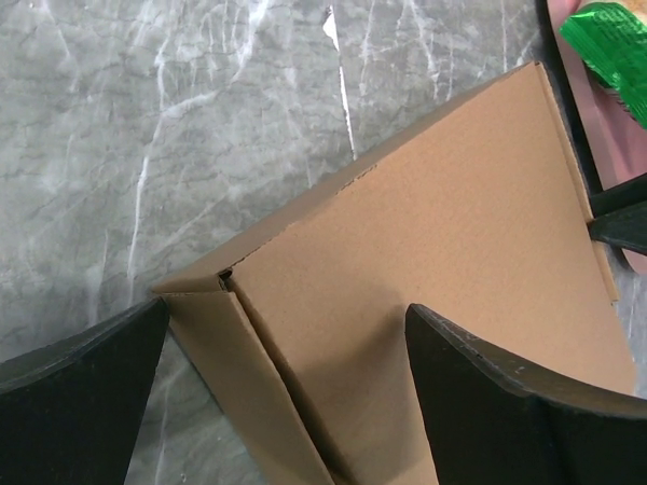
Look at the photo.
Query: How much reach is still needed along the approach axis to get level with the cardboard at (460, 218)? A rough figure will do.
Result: 5 cm in the pointing direction.
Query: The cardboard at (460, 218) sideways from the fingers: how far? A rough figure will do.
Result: Best guess: 8 cm to the right.
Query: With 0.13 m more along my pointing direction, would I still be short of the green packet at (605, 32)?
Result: yes
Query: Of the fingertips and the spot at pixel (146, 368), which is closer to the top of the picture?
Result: The fingertips are nearer the top of the picture than the spot at pixel (146, 368).
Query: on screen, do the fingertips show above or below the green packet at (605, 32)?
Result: In the photo, the fingertips are below the green packet at (605, 32).
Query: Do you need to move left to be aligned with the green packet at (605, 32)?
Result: no
